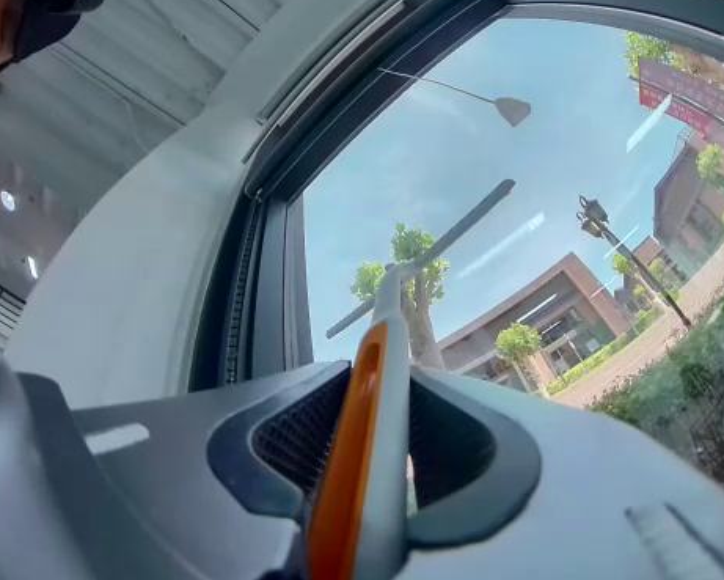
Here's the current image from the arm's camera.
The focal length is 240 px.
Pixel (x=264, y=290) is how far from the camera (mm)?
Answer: approximately 392 millimeters
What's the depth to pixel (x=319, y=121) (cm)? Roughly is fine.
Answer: approximately 42 centimeters
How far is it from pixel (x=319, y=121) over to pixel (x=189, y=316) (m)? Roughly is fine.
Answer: approximately 0.44 meters
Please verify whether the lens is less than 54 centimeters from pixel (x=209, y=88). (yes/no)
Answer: no
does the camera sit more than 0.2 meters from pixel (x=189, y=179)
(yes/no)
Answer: yes
